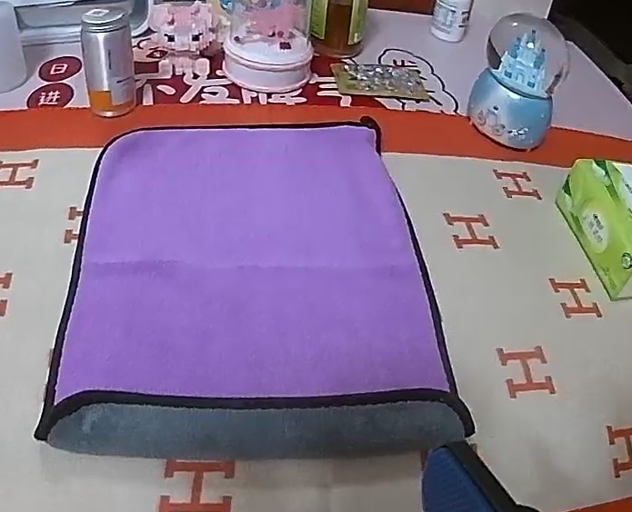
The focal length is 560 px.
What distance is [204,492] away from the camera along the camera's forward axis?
0.33 metres

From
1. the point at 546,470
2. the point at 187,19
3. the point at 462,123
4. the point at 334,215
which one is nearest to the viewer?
the point at 546,470

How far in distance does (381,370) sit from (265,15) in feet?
1.37

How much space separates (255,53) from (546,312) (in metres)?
0.41

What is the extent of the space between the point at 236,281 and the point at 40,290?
0.520ft

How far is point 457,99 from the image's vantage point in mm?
686

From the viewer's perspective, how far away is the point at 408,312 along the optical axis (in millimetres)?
444

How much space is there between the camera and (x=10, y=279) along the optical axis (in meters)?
0.41

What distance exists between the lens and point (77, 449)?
0.32 metres

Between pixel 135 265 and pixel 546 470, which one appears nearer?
pixel 546 470

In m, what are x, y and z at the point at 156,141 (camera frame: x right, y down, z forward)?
(-0.155, -0.116, 0.534)

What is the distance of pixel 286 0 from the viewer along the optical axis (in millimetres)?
596

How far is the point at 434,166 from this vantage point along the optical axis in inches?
22.85

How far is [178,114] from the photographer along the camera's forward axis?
0.58m

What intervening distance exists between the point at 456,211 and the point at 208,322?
0.27 metres

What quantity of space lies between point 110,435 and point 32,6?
56.5 cm

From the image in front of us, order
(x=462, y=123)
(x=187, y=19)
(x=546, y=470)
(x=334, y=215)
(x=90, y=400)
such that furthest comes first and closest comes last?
(x=462, y=123)
(x=187, y=19)
(x=334, y=215)
(x=546, y=470)
(x=90, y=400)

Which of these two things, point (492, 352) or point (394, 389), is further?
point (492, 352)

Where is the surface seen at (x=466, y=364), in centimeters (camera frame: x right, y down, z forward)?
(12.1, 8.2, 42.7)

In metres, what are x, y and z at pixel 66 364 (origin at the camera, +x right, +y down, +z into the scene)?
(-0.175, 0.077, 0.364)

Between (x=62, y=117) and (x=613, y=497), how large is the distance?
0.64 metres

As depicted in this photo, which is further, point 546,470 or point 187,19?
point 187,19

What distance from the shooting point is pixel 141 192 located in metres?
0.48
